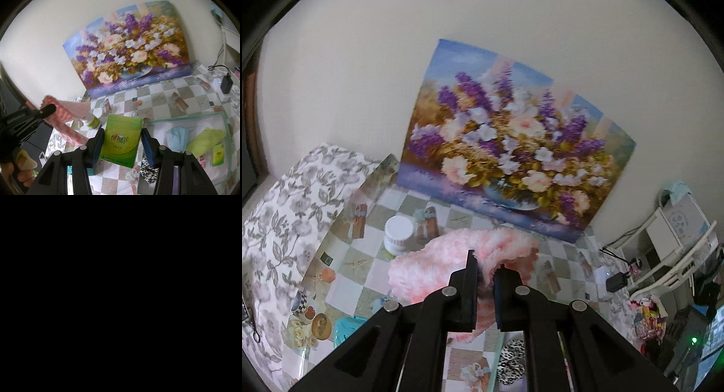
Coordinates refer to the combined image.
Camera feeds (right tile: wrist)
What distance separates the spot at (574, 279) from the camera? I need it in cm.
Depth: 45.2 centimetres.
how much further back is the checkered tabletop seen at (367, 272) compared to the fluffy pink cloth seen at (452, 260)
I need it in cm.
Roughly 16.4 centimetres.
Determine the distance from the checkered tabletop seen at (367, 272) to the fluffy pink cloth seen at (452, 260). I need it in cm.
About 28.0 centimetres, straight-line.
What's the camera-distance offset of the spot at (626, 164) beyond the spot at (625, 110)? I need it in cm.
10.2 centimetres behind.
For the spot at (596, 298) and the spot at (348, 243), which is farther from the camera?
The spot at (596, 298).
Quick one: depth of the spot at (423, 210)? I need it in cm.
Estimated at 45.2 centimetres.
